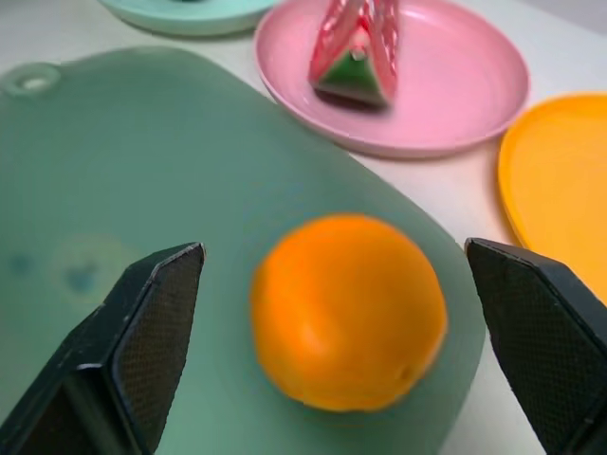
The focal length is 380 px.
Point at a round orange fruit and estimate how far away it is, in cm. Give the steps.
Position in the image: (347, 310)
Edges: (251, 313), (447, 313)
Apparent size = 447 - 251 = 196 px
Real size ≈ 6.6 cm
Depth = focal length × real size / apparent size = 380 × 6.6 / 196 = 12.8 cm
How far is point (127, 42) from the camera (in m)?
0.290
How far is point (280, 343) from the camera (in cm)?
11.9
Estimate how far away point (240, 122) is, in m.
0.246
